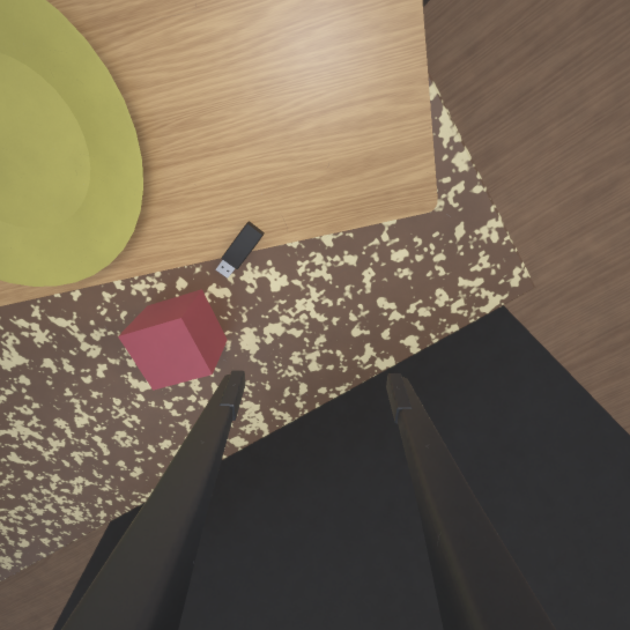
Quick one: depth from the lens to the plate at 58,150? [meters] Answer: 0.273 meters
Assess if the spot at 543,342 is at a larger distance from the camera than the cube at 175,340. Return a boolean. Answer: true
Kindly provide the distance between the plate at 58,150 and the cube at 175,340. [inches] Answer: 6.2 inches
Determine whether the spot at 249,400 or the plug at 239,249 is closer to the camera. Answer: the plug at 239,249
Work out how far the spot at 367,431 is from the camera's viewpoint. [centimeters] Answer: 58.7 centimeters
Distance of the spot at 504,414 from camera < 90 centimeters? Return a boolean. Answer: true
